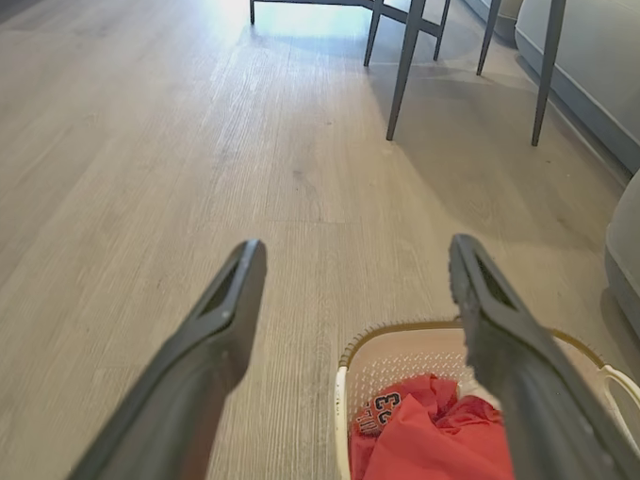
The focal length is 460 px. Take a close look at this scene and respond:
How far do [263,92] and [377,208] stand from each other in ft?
1.866

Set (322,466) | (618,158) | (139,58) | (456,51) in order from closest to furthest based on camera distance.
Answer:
(322,466) → (618,158) → (139,58) → (456,51)

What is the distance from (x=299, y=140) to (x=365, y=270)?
443 millimetres

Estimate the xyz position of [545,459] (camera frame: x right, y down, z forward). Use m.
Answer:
(0.031, 0.030, 0.063)

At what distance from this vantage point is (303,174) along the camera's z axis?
99.8cm

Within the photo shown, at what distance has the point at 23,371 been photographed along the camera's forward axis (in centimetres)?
64.9

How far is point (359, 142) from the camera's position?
3.621 ft

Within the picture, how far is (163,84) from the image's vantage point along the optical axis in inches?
50.22

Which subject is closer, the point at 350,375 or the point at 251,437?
the point at 350,375

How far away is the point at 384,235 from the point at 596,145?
724 mm

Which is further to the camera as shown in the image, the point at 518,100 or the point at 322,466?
the point at 518,100

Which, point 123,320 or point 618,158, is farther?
point 618,158

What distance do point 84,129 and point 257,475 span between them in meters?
0.884

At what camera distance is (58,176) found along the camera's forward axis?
3.147 feet

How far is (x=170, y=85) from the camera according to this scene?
50.35 inches

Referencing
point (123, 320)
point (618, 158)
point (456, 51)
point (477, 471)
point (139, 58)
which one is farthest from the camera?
point (456, 51)

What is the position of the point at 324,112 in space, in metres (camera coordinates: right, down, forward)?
(0.011, -0.341, 1.213)

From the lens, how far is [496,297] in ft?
0.296

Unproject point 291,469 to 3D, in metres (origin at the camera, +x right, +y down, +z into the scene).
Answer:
(-0.030, 0.257, 0.552)

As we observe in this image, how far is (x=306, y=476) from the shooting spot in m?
0.545

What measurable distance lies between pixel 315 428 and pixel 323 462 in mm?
42

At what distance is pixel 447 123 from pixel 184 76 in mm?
756

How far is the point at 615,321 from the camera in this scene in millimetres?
715
